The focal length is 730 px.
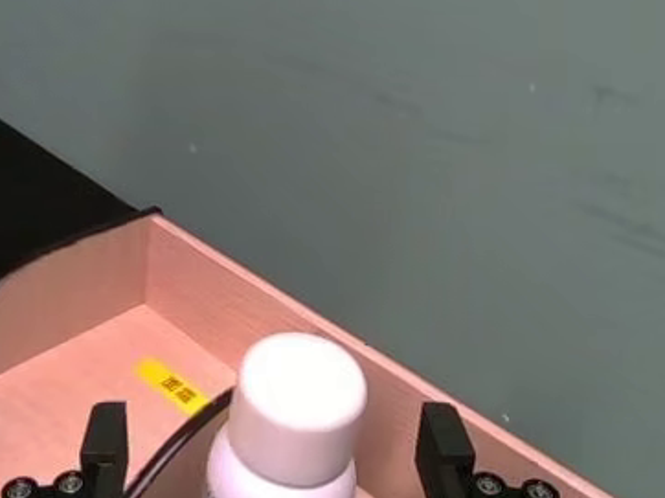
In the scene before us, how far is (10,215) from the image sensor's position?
572 millimetres

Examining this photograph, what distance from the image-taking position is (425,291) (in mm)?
472

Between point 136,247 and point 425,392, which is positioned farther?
point 136,247

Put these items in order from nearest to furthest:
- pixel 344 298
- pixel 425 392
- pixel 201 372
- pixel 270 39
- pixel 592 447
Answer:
pixel 425 392
pixel 201 372
pixel 592 447
pixel 270 39
pixel 344 298

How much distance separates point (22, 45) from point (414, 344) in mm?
461

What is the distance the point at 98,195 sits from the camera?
624mm

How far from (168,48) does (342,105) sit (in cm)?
16.4

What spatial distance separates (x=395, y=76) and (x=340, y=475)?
11.14 inches

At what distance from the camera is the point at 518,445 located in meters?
0.270

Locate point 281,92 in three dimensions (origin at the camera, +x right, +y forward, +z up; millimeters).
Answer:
(-35, 486, 106)

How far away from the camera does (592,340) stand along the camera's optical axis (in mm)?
417

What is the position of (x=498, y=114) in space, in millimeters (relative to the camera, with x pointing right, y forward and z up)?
(89, 403, 73)

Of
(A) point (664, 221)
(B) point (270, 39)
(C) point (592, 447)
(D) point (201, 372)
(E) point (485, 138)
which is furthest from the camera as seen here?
(B) point (270, 39)

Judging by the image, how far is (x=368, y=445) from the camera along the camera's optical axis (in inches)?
12.27

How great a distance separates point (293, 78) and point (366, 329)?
18.0cm

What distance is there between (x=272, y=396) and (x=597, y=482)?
321 millimetres

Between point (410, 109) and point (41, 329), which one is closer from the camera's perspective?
point (41, 329)

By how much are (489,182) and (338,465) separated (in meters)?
0.257

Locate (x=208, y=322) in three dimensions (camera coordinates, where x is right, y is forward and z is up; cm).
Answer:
(-6.0, 34.6, -3.5)

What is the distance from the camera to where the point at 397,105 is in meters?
0.437

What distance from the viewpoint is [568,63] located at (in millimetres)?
371

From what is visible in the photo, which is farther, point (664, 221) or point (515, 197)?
point (515, 197)

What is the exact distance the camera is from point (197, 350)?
0.354 m
